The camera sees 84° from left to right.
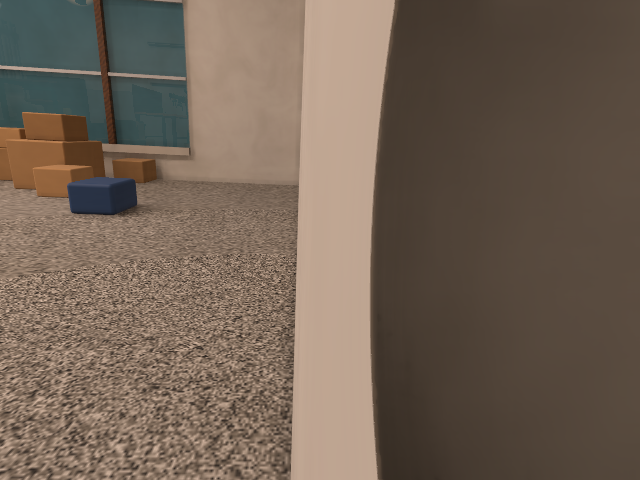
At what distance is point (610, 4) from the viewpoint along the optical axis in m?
0.145

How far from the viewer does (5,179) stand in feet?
11.014

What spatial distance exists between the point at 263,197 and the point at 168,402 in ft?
8.443

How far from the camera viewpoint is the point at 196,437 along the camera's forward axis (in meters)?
0.672

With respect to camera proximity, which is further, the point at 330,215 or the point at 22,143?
the point at 22,143

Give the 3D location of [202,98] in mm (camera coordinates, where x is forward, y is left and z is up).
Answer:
(3784, 1245, 1499)

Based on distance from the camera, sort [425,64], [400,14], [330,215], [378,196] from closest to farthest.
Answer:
[330,215] → [425,64] → [400,14] → [378,196]

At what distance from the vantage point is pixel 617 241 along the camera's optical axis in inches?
5.45

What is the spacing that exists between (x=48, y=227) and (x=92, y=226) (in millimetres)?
210

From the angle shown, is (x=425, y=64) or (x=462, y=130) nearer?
(x=462, y=130)

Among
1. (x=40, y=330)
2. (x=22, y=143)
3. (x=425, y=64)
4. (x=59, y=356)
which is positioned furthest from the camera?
(x=22, y=143)

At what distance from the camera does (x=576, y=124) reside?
16.1 centimetres

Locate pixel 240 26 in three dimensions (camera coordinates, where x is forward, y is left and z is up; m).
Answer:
(3.614, 0.804, 2.160)

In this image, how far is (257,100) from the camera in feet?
12.526

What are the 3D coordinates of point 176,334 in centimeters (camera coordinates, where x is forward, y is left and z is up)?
(100.5, 40.4, -26.6)

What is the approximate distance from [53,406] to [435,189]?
2.802 ft

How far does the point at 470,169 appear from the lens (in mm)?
259

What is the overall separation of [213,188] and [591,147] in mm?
3641

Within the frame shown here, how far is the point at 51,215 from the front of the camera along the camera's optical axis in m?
2.206

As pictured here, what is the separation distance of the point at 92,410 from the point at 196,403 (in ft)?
0.661

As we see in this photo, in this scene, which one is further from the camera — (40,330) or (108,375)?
(40,330)

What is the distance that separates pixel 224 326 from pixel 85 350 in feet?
1.145

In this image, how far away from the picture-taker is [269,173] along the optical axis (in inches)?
159.06
